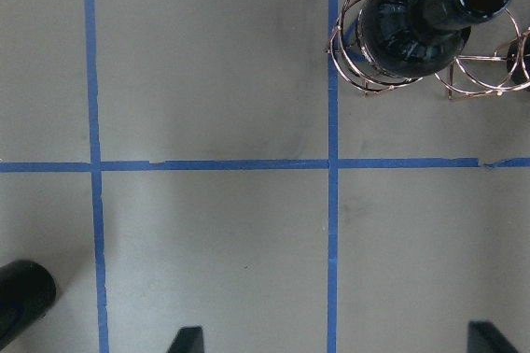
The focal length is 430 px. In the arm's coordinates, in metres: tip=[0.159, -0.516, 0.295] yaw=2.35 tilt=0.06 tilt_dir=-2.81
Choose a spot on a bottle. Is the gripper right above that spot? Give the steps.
Bottle: pixel (415, 20)
Where the gripper would land: (306, 217)
Error right in the image: about 0.057 m
Error up in the image: about 0.142 m
Image right, in the arm's axes = (cos(yaw), sin(yaw)) = (cos(2.35), sin(2.35)) = (-0.703, 0.711)
Image up, in the arm's axes = (-sin(yaw), cos(yaw)) = (-0.711, -0.703)
Move = error right * image right + error up * image up = 0.057 * (-0.703, 0.711) + 0.142 * (-0.711, -0.703) = (-0.141, -0.059) m
Target = tip + move = (0.159, -0.516) + (-0.141, -0.059) = (0.018, -0.575) m
Distance to move = sqrt((-0.141)^2 + (-0.059)^2) = 0.153 m
Lined up (within 0.02 m)? 0.153 >= 0.02, so no
